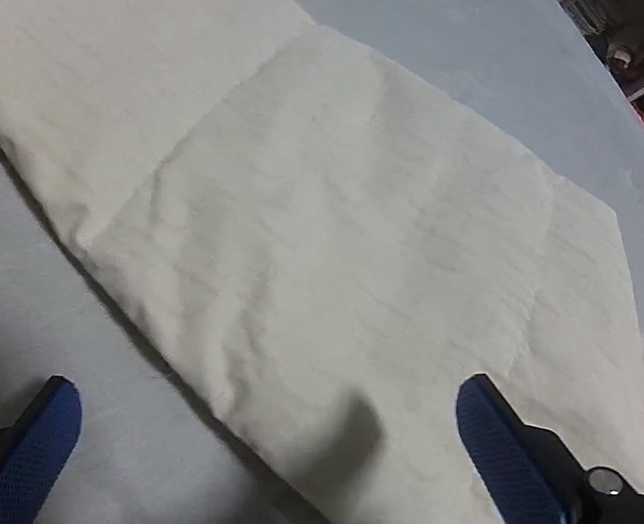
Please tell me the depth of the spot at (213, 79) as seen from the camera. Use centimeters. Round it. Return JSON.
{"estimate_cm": 18}
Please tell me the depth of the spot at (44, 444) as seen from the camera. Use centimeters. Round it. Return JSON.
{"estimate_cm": 9}
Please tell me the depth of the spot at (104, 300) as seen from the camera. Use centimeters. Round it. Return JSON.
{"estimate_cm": 14}
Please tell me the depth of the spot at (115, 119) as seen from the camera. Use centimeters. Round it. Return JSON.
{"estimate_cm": 15}
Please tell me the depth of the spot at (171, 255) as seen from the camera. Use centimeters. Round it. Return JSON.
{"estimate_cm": 14}
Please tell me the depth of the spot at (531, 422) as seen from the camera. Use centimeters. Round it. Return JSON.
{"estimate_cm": 17}
